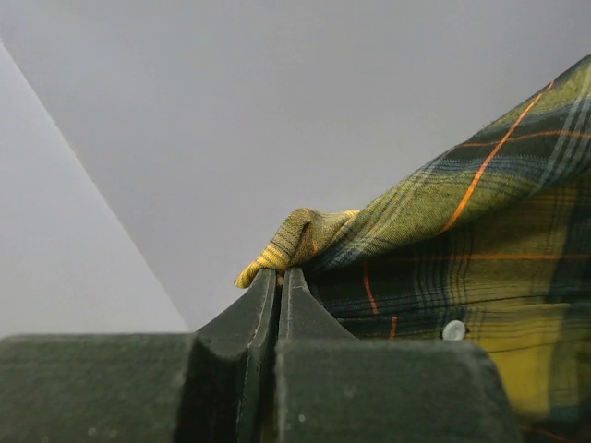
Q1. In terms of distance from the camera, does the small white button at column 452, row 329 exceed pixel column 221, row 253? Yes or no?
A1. No.

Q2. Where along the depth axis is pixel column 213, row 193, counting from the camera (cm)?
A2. Approximately 83.1 centimetres.

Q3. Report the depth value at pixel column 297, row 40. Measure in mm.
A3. Roughly 731 millimetres.

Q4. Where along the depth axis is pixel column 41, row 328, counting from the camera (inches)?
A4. The camera is 17.7 inches from pixel column 41, row 328.

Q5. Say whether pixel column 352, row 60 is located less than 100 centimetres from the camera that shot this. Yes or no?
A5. Yes.

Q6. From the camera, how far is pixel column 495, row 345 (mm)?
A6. Roughly 170 millimetres.

